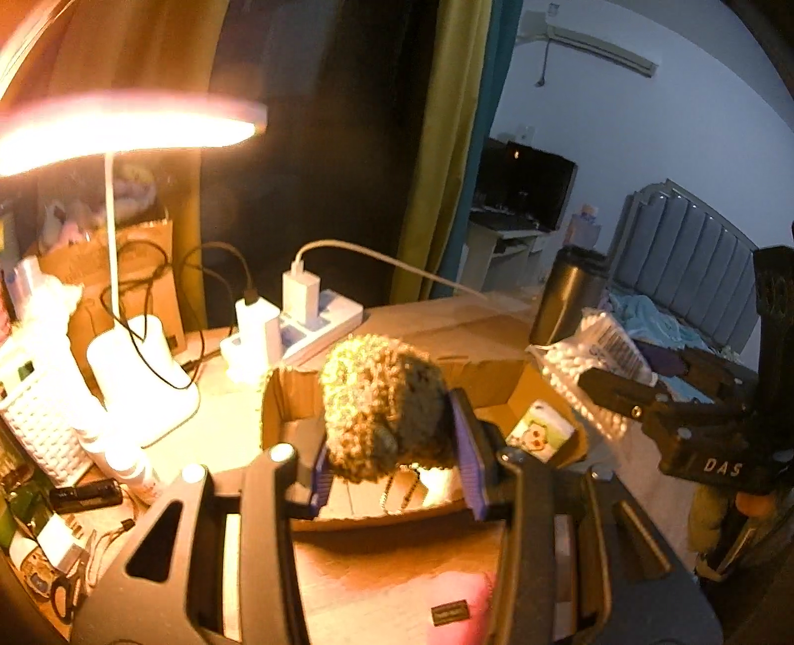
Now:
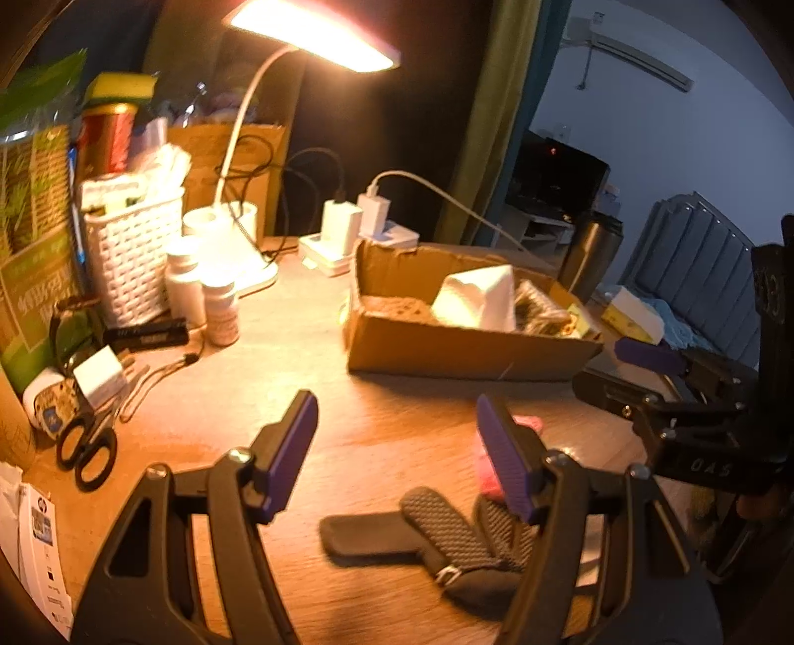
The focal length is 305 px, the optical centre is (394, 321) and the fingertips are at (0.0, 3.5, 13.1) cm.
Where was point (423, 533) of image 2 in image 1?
out of view
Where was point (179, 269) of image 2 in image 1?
[87, 439]
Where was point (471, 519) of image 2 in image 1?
out of view
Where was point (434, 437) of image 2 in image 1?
[381, 598]
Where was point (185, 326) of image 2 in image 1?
[114, 487]
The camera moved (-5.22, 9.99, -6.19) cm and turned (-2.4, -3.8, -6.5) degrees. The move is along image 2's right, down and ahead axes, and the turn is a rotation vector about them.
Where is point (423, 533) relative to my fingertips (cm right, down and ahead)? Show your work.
Same point in image 1: out of view, so can't triangulate
Depth ≈ 14.1 cm
Right of the camera ≈ 1.6 cm
Down from the camera ≈ 12.0 cm
From the fingertips = (right, down, depth) - fingertips = (1.6, 12.0, 14.1) - (0.0, 3.5, 13.1) = (1.6, 8.5, 1.0) cm
If I closed now, would that point be between the fingertips? no
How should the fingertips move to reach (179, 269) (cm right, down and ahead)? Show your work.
Same point in image 1: (87, 439)
Lens distortion: too large to triangulate
Depth ≈ 20.2 cm
Right of the camera ≈ -17.7 cm
Down from the camera ≈ -4.3 cm
From the fingertips = (right, down, depth) - fingertips = (-17.7, -4.3, 20.2) - (0.0, 3.5, 13.1) = (-17.7, -7.8, 7.1) cm
If I closed now, would that point be between the fingertips? no
